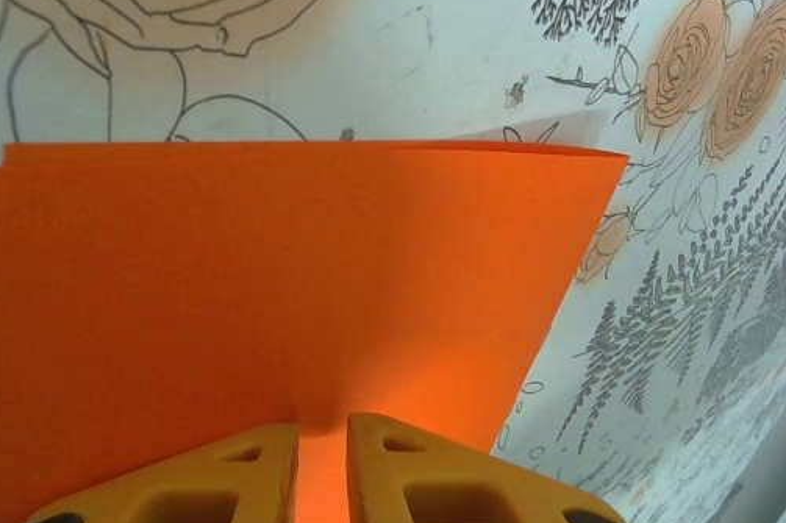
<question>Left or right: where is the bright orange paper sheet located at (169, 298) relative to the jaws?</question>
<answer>left</answer>
